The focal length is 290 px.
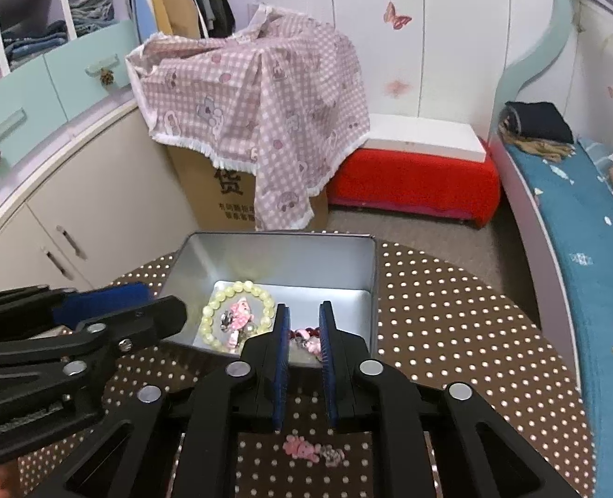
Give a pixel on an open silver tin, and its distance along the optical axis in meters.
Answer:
(348, 257), 0.207 meters

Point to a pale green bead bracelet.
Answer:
(218,304)

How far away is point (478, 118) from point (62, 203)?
5.423ft

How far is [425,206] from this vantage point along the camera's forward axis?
118.1 centimetres

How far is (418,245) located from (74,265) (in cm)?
125.7

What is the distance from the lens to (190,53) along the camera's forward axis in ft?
2.40

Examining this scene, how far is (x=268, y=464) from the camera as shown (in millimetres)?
152

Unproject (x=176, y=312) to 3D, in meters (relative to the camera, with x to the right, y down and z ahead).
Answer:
(-0.059, 0.029, 0.120)

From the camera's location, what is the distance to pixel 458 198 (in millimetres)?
1091

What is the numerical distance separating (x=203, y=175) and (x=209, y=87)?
0.34 metres

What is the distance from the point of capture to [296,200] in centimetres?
75.6

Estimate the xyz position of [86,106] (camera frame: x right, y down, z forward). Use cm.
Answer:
(-65.7, -42.8, 59.0)

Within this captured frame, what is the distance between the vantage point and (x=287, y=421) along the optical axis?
0.567ft

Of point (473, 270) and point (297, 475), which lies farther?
point (473, 270)

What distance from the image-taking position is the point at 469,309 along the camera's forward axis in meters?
0.21

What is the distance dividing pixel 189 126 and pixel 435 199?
0.99m

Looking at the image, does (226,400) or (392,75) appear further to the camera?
(392,75)

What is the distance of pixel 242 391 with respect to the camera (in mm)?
72

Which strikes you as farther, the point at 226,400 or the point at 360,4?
the point at 360,4
